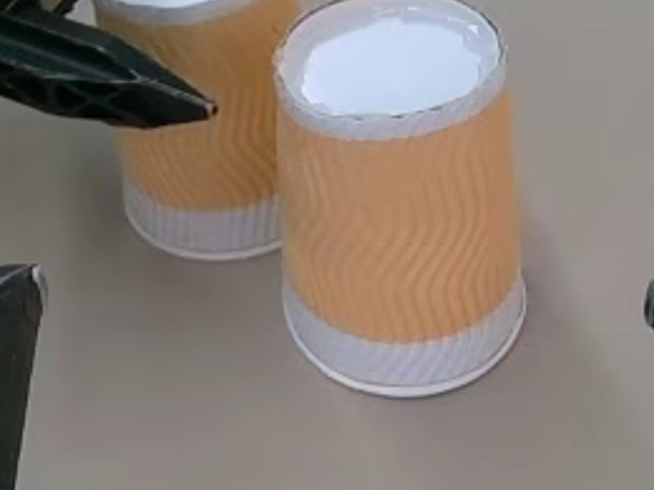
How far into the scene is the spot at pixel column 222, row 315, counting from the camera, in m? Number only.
0.294

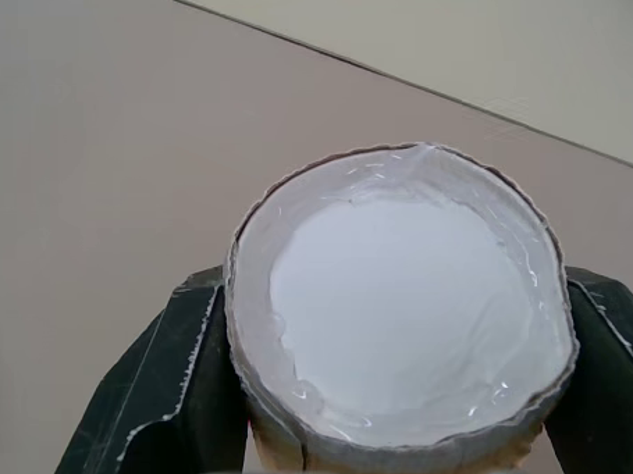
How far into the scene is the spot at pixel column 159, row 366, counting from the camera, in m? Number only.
0.066

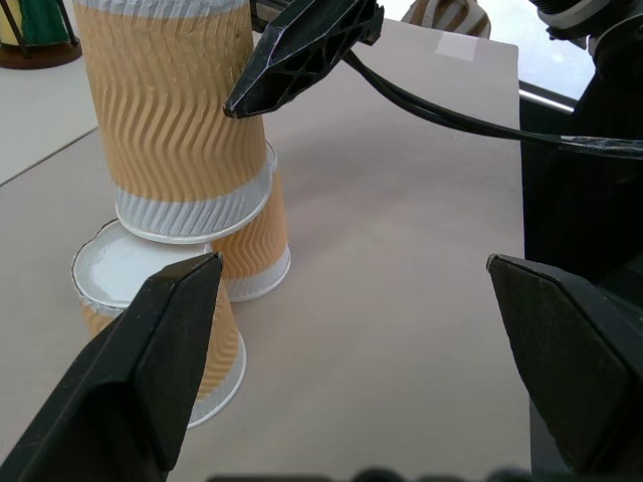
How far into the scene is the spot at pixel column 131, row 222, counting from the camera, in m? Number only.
0.159

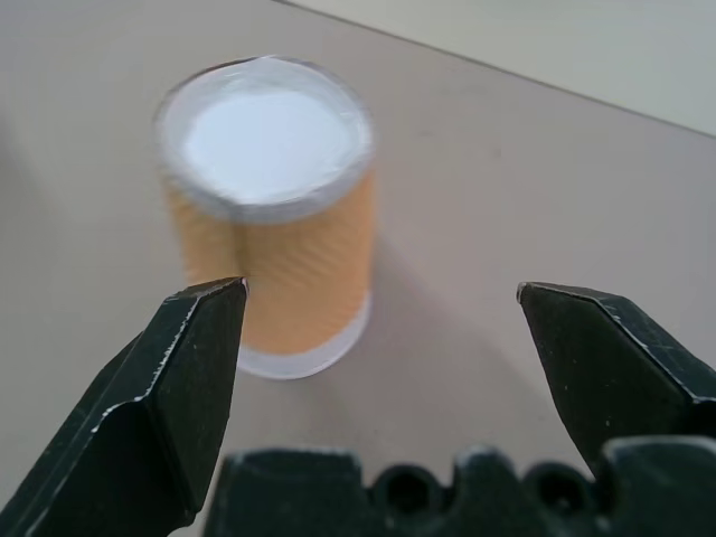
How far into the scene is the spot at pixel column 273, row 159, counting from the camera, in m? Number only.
0.115

